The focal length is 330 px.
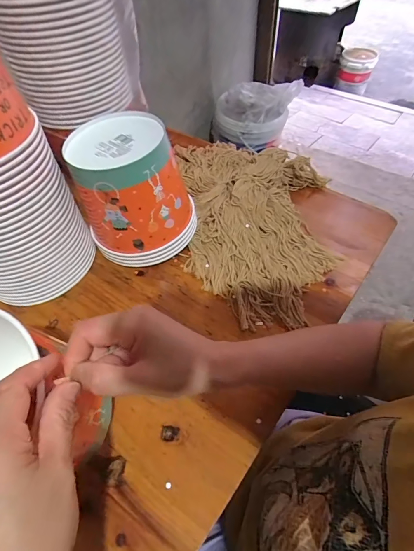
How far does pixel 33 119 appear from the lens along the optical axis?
0.357 metres

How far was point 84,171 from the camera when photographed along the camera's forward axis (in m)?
0.385

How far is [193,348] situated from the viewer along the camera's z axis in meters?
0.256

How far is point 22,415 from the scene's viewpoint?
0.183 meters

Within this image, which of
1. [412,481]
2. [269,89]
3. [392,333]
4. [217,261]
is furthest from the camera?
[269,89]

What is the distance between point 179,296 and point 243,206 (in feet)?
0.567

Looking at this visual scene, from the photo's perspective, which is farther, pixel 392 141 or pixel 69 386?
pixel 392 141

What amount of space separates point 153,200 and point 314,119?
2.229m

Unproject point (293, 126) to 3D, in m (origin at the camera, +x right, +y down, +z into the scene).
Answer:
(0.575, -0.990, 2.178)

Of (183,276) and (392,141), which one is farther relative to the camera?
(392,141)

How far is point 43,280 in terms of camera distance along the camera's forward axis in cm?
48.0

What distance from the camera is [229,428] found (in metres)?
0.360

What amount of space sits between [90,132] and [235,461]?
42.9 cm

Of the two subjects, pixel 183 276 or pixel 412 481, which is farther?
pixel 183 276

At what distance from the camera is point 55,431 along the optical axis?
19.6 centimetres

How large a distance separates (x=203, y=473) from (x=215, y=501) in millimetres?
26

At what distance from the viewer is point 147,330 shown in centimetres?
24.1

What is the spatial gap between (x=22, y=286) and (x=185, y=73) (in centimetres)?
118.5

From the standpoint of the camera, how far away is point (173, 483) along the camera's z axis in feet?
1.095

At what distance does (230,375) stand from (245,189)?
340 mm

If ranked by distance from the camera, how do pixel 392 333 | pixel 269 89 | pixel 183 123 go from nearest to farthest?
pixel 392 333
pixel 269 89
pixel 183 123

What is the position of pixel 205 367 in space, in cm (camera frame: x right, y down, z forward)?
(-0.1, 7.1, 25.5)

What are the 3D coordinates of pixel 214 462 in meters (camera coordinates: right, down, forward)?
(0.008, 0.196, 0.345)
